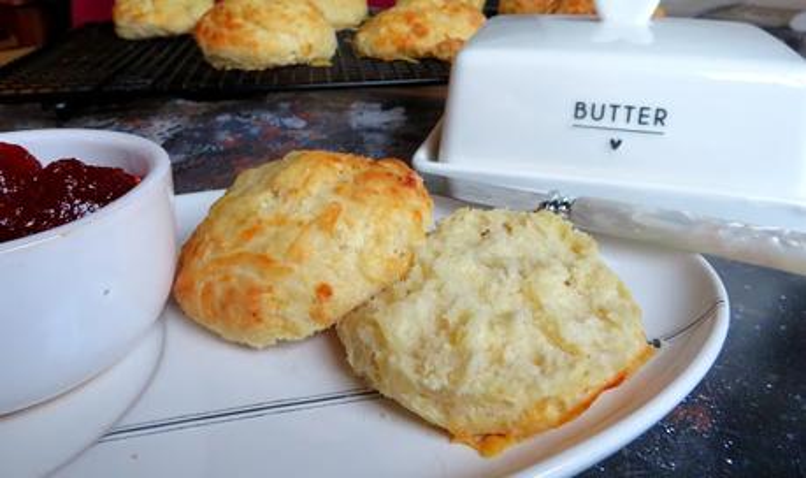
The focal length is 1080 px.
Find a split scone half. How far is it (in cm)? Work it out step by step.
Position in the image: (499, 329)
Endpoints: (348, 350), (636, 308)
Size in the image = sqrt((636 - 348)^2 + (350 - 308)^2) = 291 px
Actual size: about 6.6 cm
Depth = focal length * actual size / size in the image = 1080 * 6.6 / 291 = 24.5 cm
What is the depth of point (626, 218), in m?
0.297
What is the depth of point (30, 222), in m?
0.229
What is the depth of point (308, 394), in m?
0.247
